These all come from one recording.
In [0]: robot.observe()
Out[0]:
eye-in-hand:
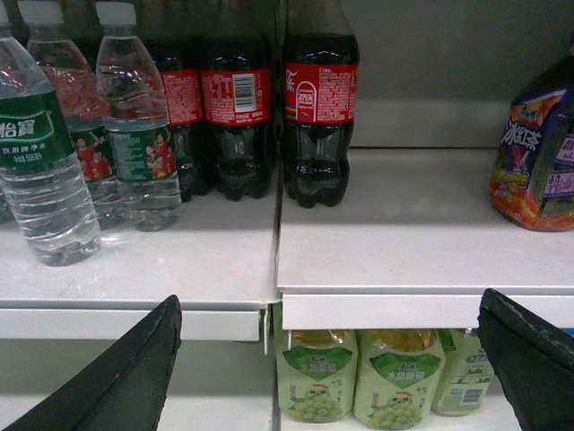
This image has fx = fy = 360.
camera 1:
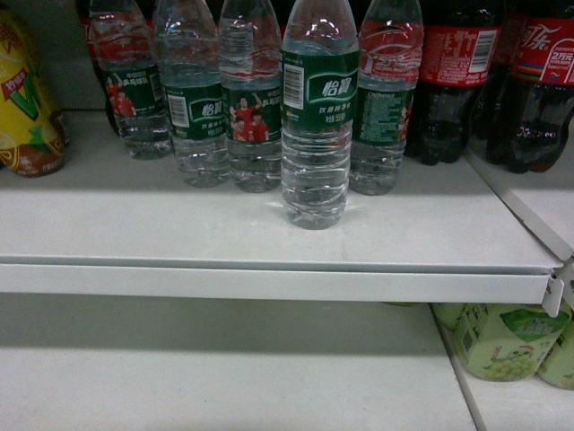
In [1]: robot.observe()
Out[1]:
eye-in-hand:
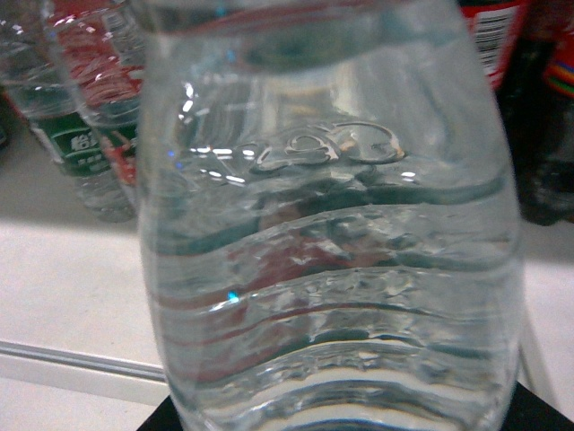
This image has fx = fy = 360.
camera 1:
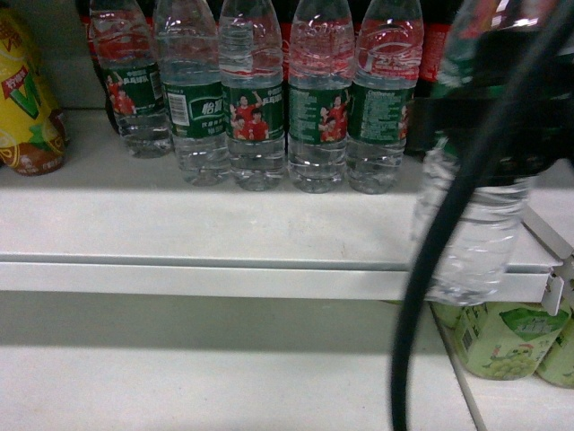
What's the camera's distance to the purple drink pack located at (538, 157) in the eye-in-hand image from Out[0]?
It's about 36 cm away.
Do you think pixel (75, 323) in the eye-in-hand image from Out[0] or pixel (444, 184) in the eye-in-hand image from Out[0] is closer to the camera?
It looks like pixel (75, 323) in the eye-in-hand image from Out[0] is nearer.
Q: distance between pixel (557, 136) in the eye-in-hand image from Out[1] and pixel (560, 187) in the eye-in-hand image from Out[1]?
The distance is about 4 cm.
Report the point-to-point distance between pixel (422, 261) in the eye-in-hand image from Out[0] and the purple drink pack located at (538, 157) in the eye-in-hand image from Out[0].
Looks like 16 cm.
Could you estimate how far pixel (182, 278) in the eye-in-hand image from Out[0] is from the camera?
It's 34 cm away.
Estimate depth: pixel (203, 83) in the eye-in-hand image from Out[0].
40 cm from the camera.
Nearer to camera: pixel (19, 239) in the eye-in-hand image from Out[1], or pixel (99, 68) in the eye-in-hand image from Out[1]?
Closer: pixel (99, 68) in the eye-in-hand image from Out[1]
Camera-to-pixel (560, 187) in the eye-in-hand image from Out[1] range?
The depth is 26 cm.
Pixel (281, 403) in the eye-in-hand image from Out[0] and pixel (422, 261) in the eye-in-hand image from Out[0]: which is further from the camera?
That would be pixel (281, 403) in the eye-in-hand image from Out[0].
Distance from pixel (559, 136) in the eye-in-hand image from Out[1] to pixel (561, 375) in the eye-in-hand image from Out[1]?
15 cm
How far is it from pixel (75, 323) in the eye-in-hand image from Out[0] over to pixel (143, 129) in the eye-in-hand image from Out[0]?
Roughly 19 cm.
